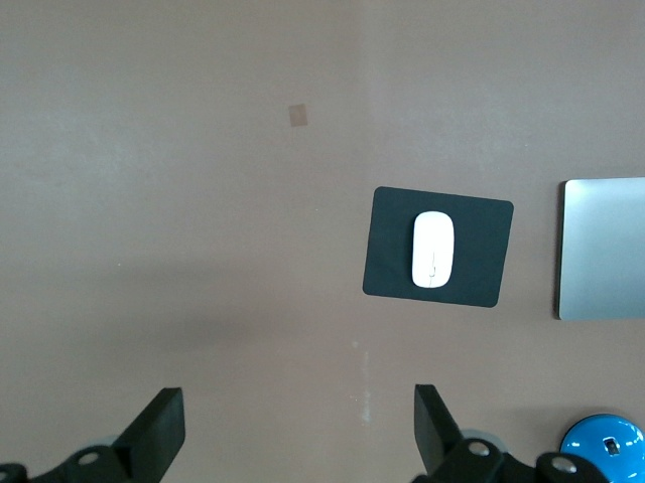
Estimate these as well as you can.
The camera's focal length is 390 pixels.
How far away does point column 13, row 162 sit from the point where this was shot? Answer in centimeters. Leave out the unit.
56.6
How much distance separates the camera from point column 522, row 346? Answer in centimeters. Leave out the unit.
60.0
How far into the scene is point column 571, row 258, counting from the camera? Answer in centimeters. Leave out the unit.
57.5
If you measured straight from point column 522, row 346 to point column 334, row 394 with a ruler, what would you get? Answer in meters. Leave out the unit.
0.302
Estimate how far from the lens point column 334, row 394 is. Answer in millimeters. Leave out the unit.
613
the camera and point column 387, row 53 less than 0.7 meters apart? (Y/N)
Y
